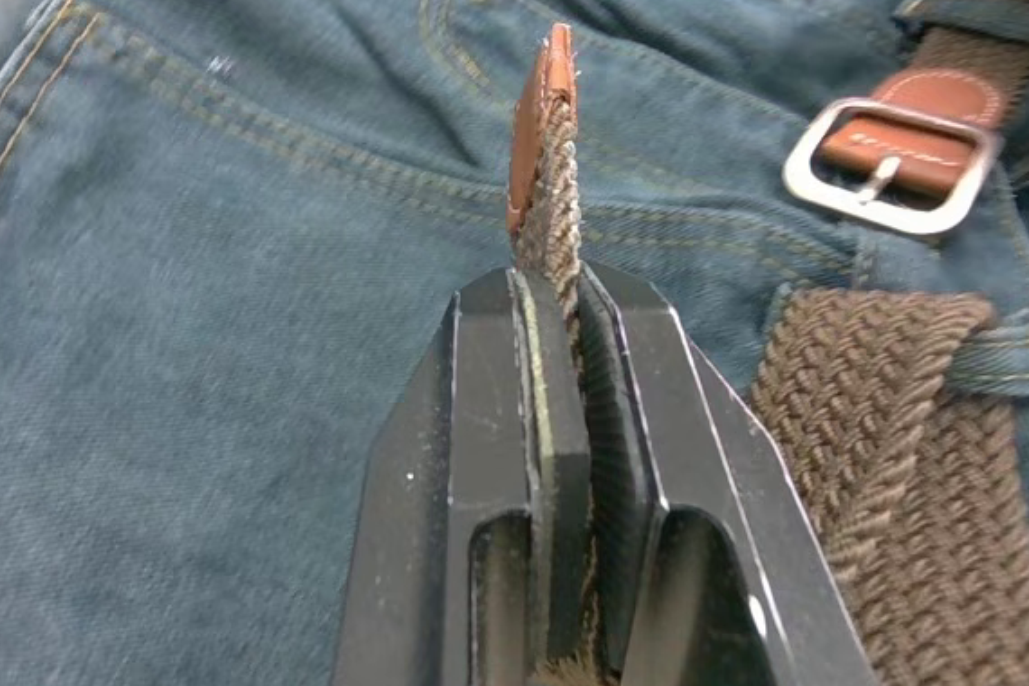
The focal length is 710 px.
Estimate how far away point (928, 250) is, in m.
0.16
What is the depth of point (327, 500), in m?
0.14
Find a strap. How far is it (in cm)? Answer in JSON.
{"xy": [939, 546], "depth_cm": 11.1}
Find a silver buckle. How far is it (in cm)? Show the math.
Position in the image: (923, 222)
Endpoints: (804, 136), (978, 191)
Span in the image = √((978 − 804)² + (191 − 136)²) = 182 px
Actual span ≈ 4.2 cm
Distance = focal length × actual span / span in the image = 710 × 4.2 / 182 = 16.4 cm
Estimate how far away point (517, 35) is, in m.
0.20
